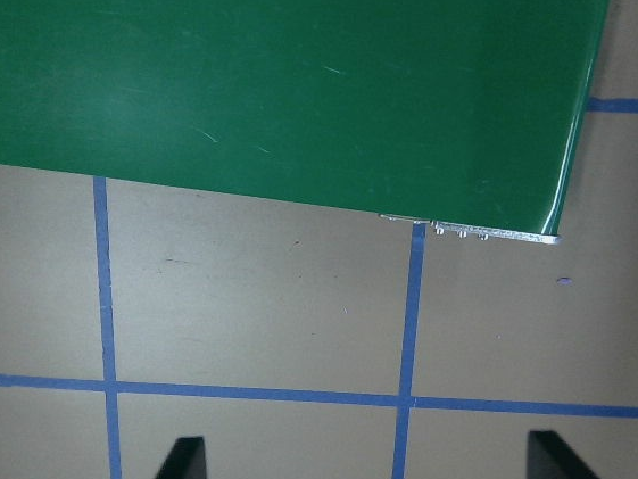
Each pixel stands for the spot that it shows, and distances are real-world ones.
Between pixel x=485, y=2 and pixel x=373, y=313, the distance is 23.3 cm.
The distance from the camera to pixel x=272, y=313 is 42.2 cm.
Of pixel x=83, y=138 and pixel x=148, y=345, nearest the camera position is pixel x=83, y=138.
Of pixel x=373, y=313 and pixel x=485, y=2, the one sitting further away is pixel x=373, y=313.
